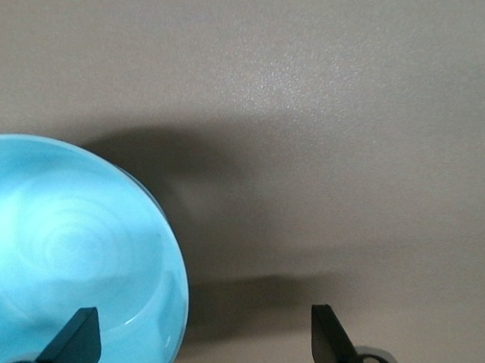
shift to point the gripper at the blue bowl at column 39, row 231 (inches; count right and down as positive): -3.3, -1.3
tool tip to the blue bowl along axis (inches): 1.0
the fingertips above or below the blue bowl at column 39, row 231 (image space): below
